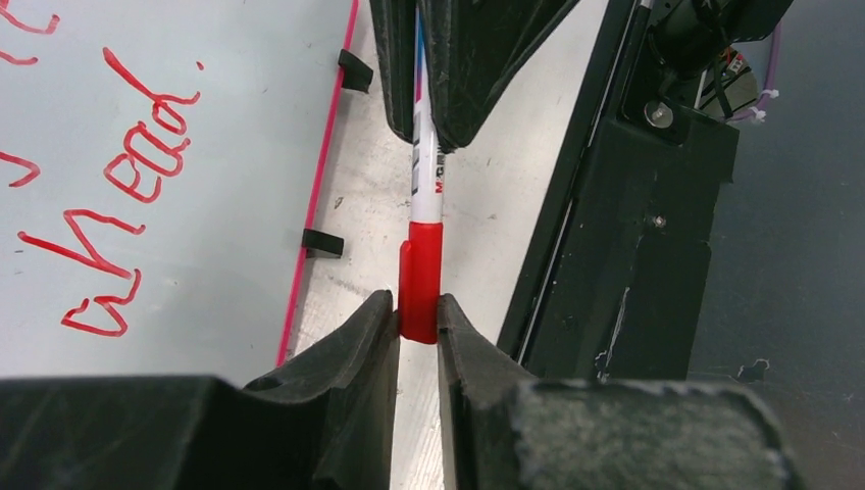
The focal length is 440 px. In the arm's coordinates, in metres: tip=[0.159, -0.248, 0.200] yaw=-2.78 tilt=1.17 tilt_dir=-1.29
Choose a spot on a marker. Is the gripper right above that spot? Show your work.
Marker: at (421, 247)
Going straight down, the gripper lands at: (415, 300)
Offset right in the picture ≈ -0.001 m
Offset up in the picture ≈ 0.012 m
Picture right, in the arm's axes = (cos(yaw), sin(yaw)) = (cos(-2.78), sin(-2.78)) = (-0.935, -0.354)
Picture up, in the arm's axes = (-sin(yaw), cos(yaw)) = (0.354, -0.935)
Move = offset right × picture right + offset up × picture up = -0.001 × (-0.935, -0.354) + 0.012 × (0.354, -0.935) = (0.005, -0.011) m
New position = tip + move = (0.159, -0.248) + (0.005, -0.011) = (0.164, -0.259) m
Distance to move = √(0.005² + (-0.011)²) = 0.012 m
Lined up (within 0.02 m)? 0.012 < 0.02, so yes
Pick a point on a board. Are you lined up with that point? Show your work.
Board: at (169, 99)
Going straight down, the gripper lands at: (415, 300)
Offset right in the picture ≈ -0.120 m
Offset up in the picture ≈ 0.112 m
Picture right, in the arm's axes = (cos(yaw), sin(yaw)) = (cos(-2.78), sin(-2.78)) = (-0.935, -0.354)
Picture up, in the arm's axes = (-sin(yaw), cos(yaw)) = (0.354, -0.935)
Move = offset right × picture right + offset up × picture up = -0.120 × (-0.935, -0.354) + 0.112 × (0.354, -0.935) = (0.152, -0.062) m
New position = tip + move = (0.159, -0.248) + (0.152, -0.062) = (0.311, -0.310) m
Distance to move = √(0.152² + (-0.062)²) = 0.164 m
Lined up (within 0.02 m)? 0.164 ≥ 0.02, so no
